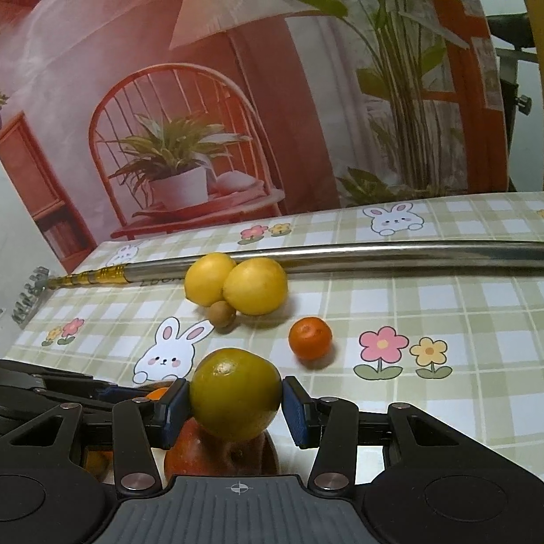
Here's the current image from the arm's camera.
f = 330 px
[request] From the camera's angle, does the small brown round fruit near x=220, y=312 head right if it's pushed at the small orange fruit near x=310, y=334? Answer in JSON.
[reply] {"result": "yes"}
[request] Taking error as where the robot ended minus where it should be, in image x increasing rightward: if it should be at the small brown round fruit near x=220, y=312 but ended at the small orange fruit near x=310, y=334, is the error positive or negative? Answer in JSON.
[reply] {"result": "positive"}
